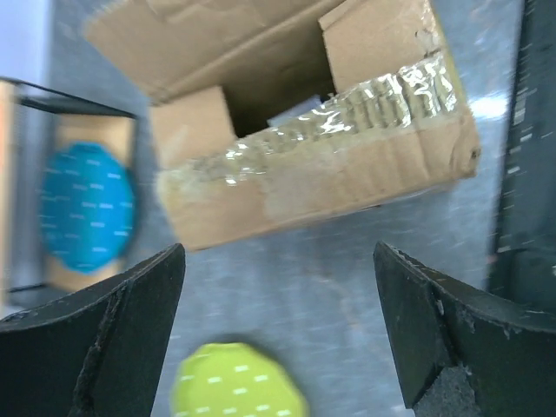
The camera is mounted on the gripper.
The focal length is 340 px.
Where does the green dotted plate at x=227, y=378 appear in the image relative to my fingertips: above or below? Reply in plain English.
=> In the image, the green dotted plate at x=227, y=378 is below the fingertips.
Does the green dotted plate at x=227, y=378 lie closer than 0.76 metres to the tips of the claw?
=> Yes
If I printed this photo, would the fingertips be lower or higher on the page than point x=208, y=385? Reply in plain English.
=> The fingertips are higher in the photo.
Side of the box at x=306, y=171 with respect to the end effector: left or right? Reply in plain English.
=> With the gripper as reference, the box at x=306, y=171 sits to the right.
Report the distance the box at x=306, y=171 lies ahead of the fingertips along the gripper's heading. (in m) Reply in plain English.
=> The forward distance from the fingertips along the tool axis to the box at x=306, y=171 is 0.044 metres.
